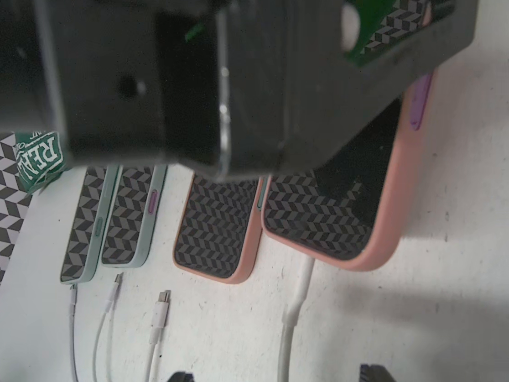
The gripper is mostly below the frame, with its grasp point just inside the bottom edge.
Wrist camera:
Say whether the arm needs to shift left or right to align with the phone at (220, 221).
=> left
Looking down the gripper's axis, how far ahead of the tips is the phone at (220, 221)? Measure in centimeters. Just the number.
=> 9.8
